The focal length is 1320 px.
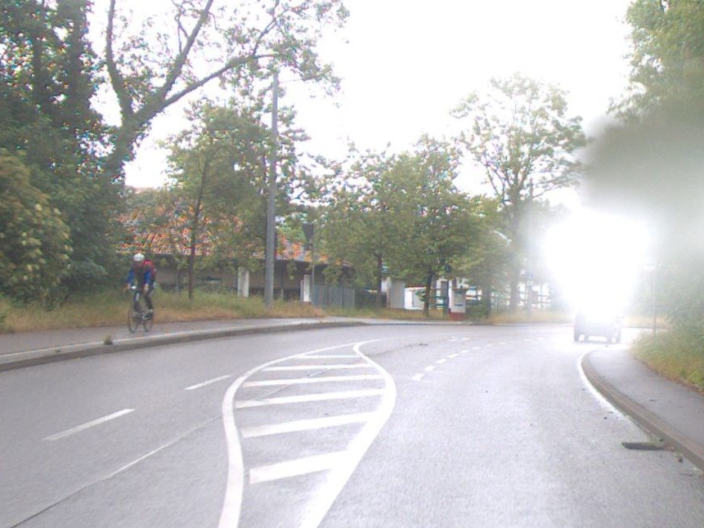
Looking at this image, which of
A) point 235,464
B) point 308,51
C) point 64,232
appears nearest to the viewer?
point 235,464

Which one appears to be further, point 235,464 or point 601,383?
point 601,383

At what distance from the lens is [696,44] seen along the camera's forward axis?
17.4 metres

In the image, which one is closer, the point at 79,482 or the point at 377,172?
the point at 79,482

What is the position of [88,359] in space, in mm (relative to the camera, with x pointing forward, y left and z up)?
(23386, 4453, -1564)

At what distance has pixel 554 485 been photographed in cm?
1063

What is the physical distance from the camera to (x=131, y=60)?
44275mm

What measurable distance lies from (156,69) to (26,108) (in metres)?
4.03

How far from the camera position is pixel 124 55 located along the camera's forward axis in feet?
150

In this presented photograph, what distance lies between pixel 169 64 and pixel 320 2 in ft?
24.9

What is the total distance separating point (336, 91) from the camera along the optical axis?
149 feet

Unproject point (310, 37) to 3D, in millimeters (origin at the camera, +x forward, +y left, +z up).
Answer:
(47300, 1427, 7607)

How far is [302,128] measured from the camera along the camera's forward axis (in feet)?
177

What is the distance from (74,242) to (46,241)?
2.69ft

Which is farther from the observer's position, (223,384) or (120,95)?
(120,95)

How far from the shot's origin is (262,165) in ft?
150

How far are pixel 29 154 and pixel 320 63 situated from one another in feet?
38.8

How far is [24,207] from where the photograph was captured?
3167 centimetres

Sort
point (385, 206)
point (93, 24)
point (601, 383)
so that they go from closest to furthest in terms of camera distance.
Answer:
1. point (601, 383)
2. point (93, 24)
3. point (385, 206)

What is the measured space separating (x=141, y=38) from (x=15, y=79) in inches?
200

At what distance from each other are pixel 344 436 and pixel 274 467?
2.42 meters

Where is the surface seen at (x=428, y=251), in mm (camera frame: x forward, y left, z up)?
(64944, -3737, 611)

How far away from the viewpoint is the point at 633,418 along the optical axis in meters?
16.5
